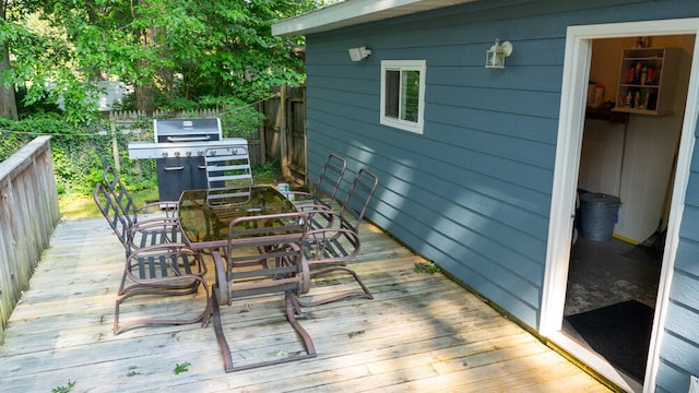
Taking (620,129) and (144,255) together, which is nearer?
(144,255)

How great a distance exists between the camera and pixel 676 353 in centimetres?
233

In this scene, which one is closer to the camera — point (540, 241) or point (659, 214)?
point (540, 241)

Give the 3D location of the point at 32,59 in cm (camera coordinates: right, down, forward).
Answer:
(-412, -178, 667)

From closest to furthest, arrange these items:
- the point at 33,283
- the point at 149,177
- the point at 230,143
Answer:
the point at 33,283, the point at 230,143, the point at 149,177

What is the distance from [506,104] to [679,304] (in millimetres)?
1602

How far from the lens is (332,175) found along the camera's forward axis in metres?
6.88

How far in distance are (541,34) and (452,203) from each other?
4.85ft

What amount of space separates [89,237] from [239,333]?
267cm

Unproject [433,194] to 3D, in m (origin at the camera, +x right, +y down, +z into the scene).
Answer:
(0.71, -0.01, 4.36)

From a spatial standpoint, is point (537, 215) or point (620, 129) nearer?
point (537, 215)

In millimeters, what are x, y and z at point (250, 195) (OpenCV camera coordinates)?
(-774, -4, 4023)

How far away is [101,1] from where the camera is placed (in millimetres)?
6609

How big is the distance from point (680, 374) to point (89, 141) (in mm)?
7559

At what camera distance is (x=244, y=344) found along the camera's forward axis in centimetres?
307

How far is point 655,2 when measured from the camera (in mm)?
2363

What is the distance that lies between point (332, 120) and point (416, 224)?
2448mm

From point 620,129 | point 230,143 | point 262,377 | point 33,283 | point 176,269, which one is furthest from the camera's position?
point 230,143

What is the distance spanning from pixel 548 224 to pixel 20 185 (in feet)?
12.8

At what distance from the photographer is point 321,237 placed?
4039mm

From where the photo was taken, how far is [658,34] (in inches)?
94.1

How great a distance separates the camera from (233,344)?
10.0 feet

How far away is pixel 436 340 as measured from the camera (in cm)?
316
